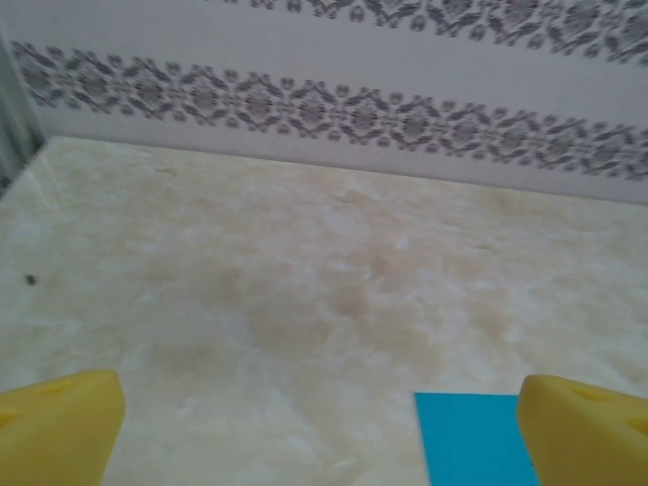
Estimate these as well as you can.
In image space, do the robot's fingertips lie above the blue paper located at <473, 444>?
Yes.
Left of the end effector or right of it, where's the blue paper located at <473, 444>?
Right, as far as I can tell.
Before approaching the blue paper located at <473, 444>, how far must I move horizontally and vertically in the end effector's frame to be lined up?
Shift 0.113 meters right and 0.187 meters down.
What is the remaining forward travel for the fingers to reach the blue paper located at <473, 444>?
About 0.129 meters, forward only.
